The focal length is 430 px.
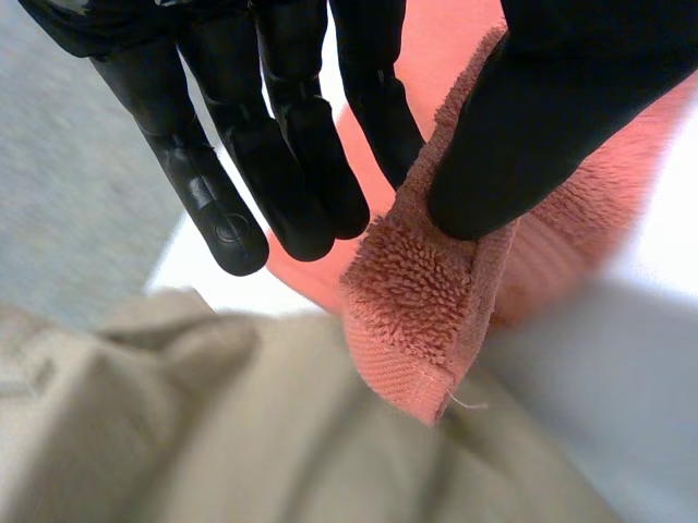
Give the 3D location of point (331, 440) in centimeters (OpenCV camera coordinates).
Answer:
(-0.7, 6.7, 16.2)

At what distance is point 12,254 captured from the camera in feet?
1.831

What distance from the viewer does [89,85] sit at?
56.0 cm

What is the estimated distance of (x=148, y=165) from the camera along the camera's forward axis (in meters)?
0.620

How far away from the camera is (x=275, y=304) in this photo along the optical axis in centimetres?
33.9

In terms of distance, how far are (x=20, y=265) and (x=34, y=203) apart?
3.38 inches

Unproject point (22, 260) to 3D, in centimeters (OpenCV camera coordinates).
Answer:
(-43.7, -0.6, 56.6)

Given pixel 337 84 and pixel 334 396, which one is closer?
pixel 334 396

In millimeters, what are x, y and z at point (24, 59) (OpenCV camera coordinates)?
(-398, -252, 519)

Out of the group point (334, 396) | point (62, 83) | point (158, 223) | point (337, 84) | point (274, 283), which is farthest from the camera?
point (158, 223)

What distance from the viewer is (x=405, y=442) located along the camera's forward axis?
0.163 metres

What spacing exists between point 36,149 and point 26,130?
0.97 inches

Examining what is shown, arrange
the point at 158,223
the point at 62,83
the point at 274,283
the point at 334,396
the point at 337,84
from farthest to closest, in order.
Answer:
1. the point at 158,223
2. the point at 62,83
3. the point at 337,84
4. the point at 274,283
5. the point at 334,396

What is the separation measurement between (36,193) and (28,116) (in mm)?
97

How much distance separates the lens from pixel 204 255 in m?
0.507

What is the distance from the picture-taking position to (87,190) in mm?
587

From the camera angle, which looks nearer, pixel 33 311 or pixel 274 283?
pixel 274 283

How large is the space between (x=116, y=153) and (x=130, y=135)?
0.032 metres

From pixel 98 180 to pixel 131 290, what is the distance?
0.168m

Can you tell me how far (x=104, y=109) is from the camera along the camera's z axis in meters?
0.575

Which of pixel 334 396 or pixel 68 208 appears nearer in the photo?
pixel 334 396

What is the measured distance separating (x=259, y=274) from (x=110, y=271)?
36.7 centimetres

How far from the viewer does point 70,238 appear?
0.589 metres
